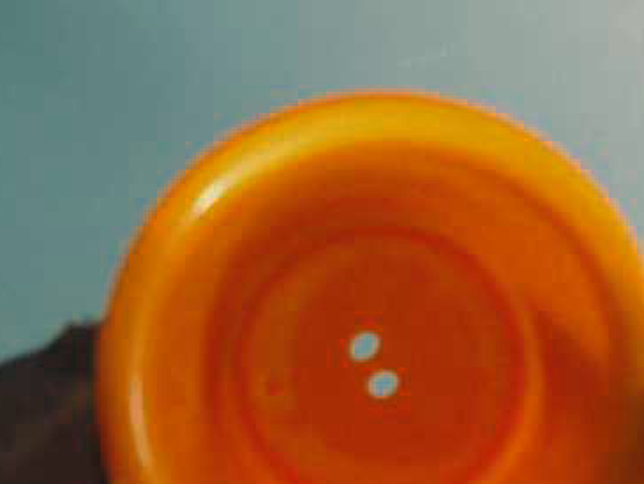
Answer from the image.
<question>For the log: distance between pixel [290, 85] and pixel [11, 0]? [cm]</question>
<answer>8.8</answer>
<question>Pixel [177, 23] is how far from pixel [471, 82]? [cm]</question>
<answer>9.3</answer>
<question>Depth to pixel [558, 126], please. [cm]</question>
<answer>35.1</answer>
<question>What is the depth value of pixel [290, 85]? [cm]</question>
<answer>34.9</answer>
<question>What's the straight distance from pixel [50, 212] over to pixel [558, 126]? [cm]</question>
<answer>15.9</answer>
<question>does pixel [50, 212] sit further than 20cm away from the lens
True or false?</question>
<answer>true</answer>
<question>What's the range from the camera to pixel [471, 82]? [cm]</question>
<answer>35.1</answer>
